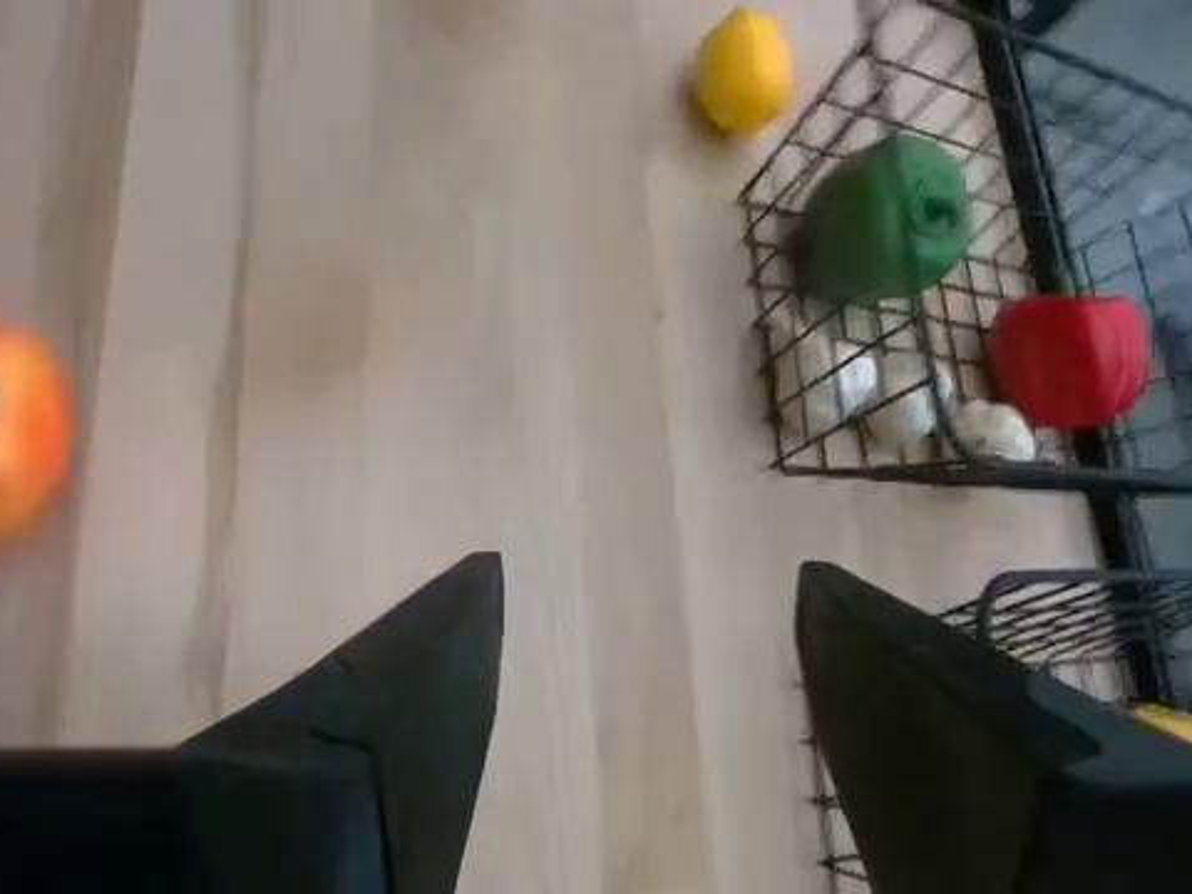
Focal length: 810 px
1. Can you estimate how wide the green fruit actually is?
about 0.085 metres
2. Which of the red pepper and the whitish garlic bulb near (x=835, y=398) is the camera farther from?
the red pepper
3. How much distance separates the camera from the green fruit?
about 0.385 metres
